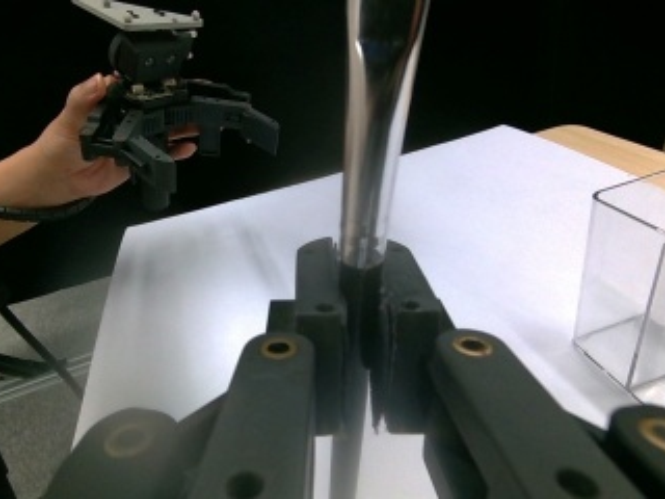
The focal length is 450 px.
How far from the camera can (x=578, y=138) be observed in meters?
0.58

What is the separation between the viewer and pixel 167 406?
0.29 m

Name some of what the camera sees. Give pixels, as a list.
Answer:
- glossy pen (377, 125)

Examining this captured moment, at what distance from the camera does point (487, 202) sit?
1.438ft

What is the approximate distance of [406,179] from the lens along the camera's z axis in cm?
50.9

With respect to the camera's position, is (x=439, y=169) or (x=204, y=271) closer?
(x=204, y=271)

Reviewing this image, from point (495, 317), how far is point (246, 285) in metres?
0.20

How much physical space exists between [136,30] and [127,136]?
7.7 centimetres

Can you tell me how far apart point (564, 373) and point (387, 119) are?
0.25 metres

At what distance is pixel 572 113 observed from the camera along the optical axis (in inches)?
43.83

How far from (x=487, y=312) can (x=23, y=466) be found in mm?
1276

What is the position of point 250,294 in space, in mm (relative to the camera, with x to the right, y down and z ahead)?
(-69, 38, 378)

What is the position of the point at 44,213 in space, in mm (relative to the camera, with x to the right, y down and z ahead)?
(-244, -31, 369)

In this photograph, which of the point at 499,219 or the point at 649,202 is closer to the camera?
the point at 649,202

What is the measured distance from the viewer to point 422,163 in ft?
1.77

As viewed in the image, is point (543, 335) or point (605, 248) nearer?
point (605, 248)

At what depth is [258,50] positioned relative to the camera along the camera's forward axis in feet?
2.73

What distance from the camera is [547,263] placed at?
34.7cm
